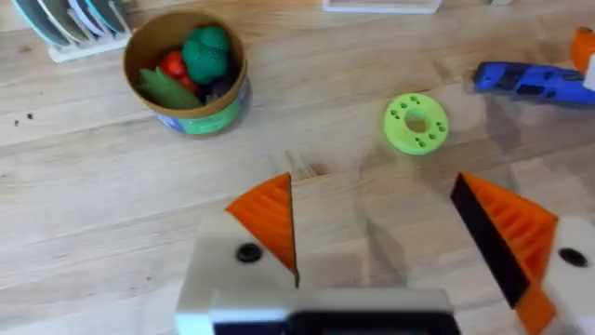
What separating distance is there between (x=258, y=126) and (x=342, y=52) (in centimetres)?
17.6

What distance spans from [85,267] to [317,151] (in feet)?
1.067

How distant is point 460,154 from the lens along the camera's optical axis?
0.473 m

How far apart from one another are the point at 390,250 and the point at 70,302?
1.282ft

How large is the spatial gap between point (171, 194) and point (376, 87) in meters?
0.327

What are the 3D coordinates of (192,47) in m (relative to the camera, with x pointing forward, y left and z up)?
(0.397, 0.120, 0.144)

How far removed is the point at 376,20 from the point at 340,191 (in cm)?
28.8

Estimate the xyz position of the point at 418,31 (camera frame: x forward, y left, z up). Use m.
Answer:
(0.537, -0.196, 0.221)

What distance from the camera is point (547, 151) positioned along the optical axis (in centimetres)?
48.0

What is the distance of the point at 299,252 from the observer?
1.393 feet

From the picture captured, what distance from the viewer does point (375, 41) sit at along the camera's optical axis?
1.727ft

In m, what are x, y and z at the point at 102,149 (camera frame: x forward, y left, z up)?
(0.456, 0.259, 0.029)

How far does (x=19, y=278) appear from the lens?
1.328 feet

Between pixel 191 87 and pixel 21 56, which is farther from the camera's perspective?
pixel 21 56

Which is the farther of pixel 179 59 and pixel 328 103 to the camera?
pixel 328 103

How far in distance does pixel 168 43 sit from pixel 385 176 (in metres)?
0.335

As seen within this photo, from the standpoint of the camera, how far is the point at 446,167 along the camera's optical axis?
46.6 cm

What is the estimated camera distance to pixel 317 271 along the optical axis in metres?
0.419

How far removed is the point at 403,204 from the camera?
1.470 feet

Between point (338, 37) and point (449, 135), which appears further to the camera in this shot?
point (338, 37)

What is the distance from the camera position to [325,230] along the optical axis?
1.424ft
